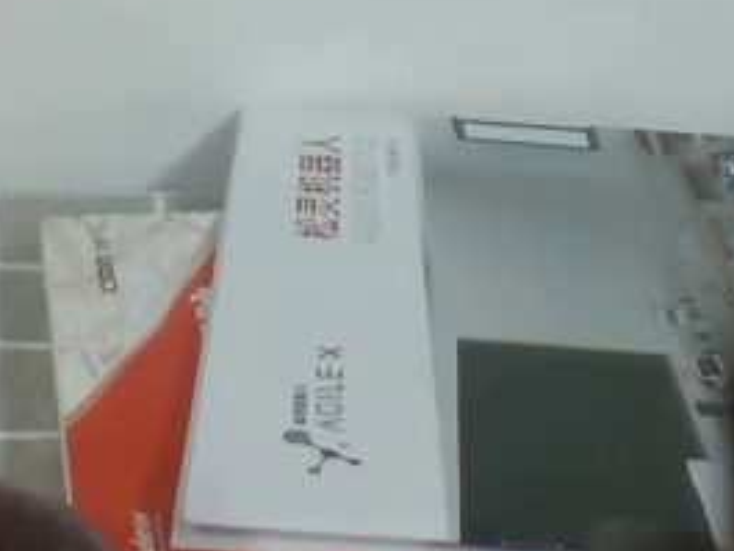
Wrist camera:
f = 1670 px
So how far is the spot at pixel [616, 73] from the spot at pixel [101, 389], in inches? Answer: 7.4 inches
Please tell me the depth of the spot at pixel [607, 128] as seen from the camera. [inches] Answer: 20.0 inches
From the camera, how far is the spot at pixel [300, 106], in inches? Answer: 19.1 inches
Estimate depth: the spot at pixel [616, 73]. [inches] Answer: 19.4 inches
